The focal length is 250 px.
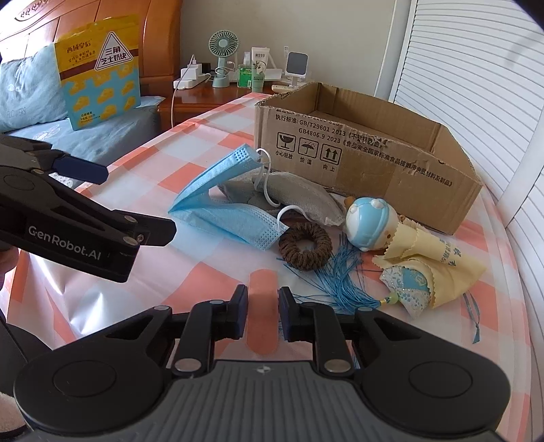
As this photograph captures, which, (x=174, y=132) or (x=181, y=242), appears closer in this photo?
(x=181, y=242)

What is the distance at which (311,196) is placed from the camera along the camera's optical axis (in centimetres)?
21.8

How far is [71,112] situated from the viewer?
0.51 meters

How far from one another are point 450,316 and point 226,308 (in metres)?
0.19

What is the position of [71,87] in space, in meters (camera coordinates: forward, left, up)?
(0.455, 0.525, 0.397)

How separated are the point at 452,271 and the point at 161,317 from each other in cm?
20.0

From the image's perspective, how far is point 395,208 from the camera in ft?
0.80

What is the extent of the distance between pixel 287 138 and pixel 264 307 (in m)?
0.18

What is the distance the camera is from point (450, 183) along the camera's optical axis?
19.6 cm

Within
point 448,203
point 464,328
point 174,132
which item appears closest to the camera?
point 464,328

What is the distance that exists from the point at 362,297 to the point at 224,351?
0.11 meters

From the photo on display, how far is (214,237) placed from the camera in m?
0.21

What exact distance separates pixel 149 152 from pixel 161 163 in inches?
1.34

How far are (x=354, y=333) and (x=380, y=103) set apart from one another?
43.7 centimetres

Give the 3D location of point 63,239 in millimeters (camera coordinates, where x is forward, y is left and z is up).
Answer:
(77, 79, -2)

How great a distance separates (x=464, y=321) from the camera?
0.521 feet

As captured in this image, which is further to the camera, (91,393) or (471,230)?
(471,230)

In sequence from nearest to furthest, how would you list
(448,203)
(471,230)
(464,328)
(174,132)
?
(464,328) < (448,203) < (471,230) < (174,132)

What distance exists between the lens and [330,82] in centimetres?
89.1

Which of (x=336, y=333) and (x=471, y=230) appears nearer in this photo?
(x=336, y=333)

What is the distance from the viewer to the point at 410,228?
172 millimetres

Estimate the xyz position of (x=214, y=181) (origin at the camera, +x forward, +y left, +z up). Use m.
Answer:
(0.192, 0.038, 0.040)

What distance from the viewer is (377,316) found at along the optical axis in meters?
0.08
